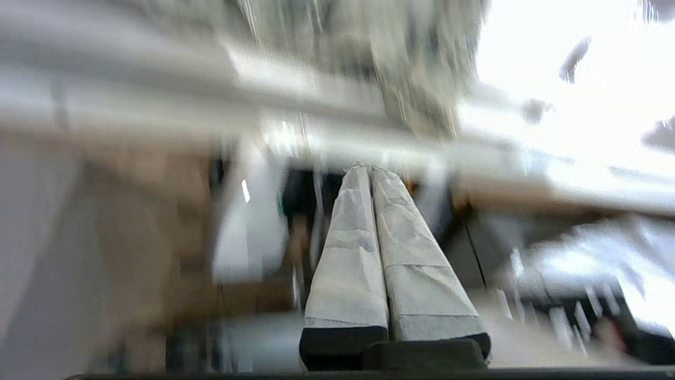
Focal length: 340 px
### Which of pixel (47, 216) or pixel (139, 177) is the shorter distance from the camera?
pixel (47, 216)

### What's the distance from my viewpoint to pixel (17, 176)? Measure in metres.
0.708 m

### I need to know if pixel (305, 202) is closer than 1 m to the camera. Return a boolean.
true

